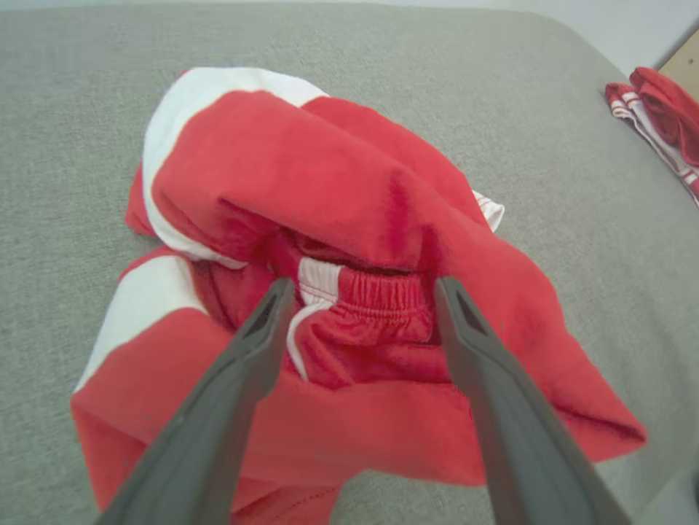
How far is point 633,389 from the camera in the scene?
21.3cm

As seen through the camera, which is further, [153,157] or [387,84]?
[387,84]

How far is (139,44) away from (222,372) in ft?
0.907

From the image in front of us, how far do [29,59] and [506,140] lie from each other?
0.336 metres

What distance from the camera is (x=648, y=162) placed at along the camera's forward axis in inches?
13.00

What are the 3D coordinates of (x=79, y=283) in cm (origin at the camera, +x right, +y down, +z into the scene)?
(-11.9, 0.9, 15.6)

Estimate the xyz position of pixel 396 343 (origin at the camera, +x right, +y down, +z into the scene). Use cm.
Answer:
(1.9, 3.2, 14.1)

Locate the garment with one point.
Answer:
(331, 168)

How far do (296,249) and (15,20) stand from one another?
0.286 meters

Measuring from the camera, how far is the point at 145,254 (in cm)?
15.3

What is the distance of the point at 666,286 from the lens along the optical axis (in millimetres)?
262

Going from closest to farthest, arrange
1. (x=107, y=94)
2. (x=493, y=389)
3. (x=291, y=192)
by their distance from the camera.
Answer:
1. (x=493, y=389)
2. (x=291, y=192)
3. (x=107, y=94)

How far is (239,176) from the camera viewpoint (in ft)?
0.414

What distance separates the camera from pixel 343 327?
0.453 ft

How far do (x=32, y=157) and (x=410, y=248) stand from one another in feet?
0.652

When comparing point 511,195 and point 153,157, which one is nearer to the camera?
point 153,157

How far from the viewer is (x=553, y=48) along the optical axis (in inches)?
15.96

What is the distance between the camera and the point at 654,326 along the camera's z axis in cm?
24.1
